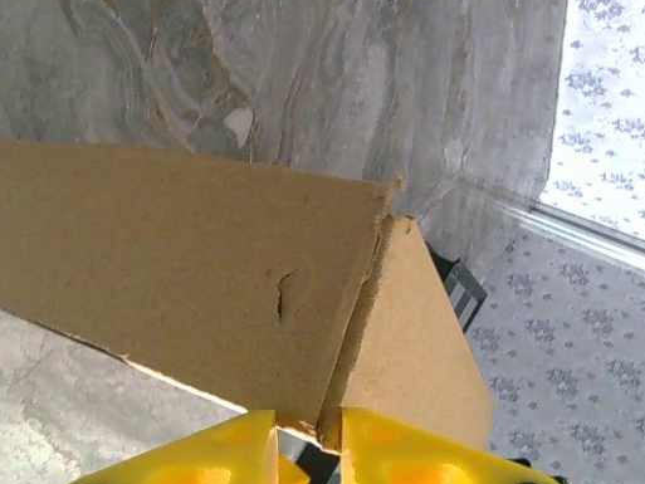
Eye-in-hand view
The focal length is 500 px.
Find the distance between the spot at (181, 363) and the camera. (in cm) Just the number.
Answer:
10.2
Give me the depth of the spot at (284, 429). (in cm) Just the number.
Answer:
9.2
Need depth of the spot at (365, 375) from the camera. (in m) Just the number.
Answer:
0.098
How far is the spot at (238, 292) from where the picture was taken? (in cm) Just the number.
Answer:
10.2
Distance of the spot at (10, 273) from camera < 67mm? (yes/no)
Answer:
No.
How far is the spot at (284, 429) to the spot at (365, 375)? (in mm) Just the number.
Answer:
19
